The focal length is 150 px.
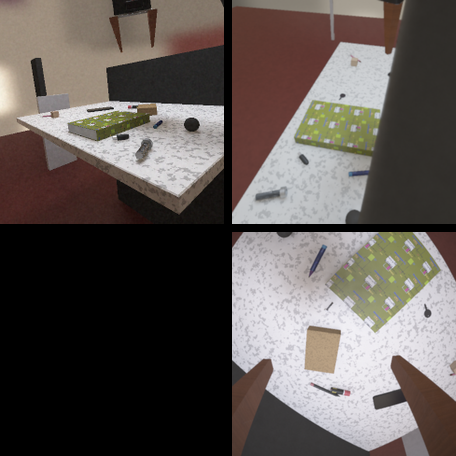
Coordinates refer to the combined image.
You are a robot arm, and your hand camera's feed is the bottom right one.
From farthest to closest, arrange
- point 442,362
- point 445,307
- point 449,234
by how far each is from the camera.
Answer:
point 449,234 → point 442,362 → point 445,307

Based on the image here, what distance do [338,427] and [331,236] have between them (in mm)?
670

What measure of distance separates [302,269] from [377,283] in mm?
181

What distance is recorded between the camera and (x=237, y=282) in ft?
1.080

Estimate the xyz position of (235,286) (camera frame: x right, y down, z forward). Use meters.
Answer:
(-0.306, -0.164, 0.334)

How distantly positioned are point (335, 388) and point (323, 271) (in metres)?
0.345

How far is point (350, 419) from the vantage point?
1.833 feet

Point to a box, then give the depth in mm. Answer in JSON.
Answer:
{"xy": [322, 348], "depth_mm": 384}

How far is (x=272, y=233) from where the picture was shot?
0.283 metres

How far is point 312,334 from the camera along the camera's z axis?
1.205 feet

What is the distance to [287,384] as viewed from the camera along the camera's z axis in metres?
0.477

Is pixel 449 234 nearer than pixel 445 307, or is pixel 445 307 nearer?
pixel 445 307

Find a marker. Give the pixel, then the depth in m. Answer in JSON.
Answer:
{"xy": [317, 259], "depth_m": 0.312}

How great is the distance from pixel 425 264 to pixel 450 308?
0.170 m

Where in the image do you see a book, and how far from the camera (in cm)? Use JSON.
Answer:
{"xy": [384, 274], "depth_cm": 31.3}

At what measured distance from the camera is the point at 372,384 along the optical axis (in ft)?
1.583

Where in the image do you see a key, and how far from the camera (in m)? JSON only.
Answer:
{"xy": [427, 312], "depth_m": 0.379}

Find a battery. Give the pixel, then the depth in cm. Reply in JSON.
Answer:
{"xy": [340, 391], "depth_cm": 47.1}

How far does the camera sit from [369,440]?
64.0cm

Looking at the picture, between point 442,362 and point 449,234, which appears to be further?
point 449,234

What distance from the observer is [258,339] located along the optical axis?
0.404 metres

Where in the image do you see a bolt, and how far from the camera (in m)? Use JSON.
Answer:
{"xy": [328, 308], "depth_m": 0.367}

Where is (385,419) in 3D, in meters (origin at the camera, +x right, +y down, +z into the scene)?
(0.178, 0.312, 0.568)
